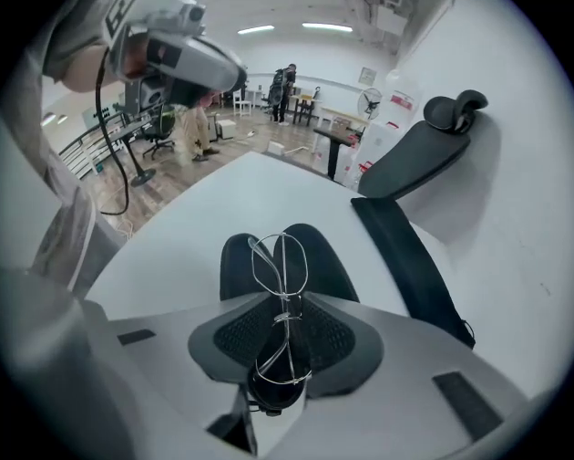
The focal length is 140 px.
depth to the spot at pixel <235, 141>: 2.39 meters
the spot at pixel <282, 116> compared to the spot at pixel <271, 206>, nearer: the spot at pixel <271, 206>
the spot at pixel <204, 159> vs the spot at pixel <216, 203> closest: the spot at pixel <216, 203>
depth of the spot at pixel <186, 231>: 0.18 meters
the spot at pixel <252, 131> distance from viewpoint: 2.72 meters
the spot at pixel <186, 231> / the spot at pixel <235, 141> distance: 2.96 meters
